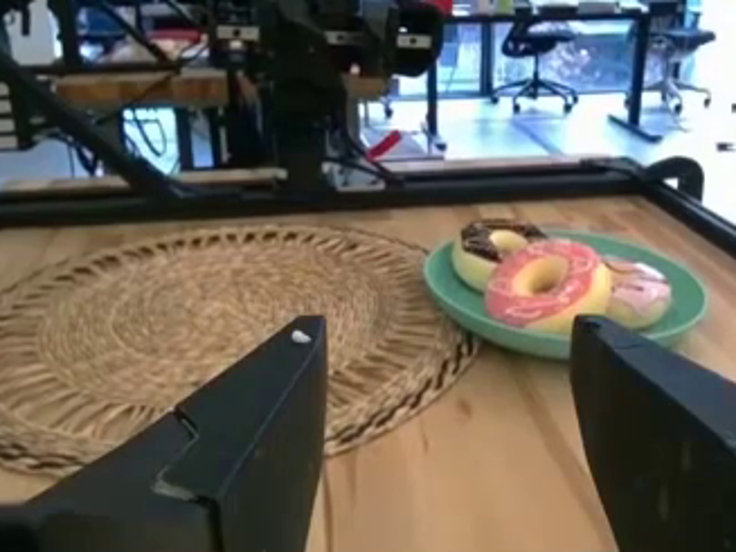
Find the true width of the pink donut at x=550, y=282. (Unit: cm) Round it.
About 8 centimeters across.
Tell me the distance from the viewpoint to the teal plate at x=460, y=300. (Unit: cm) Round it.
I'd say 52 centimeters.
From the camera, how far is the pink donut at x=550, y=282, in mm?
About 496 millimeters.
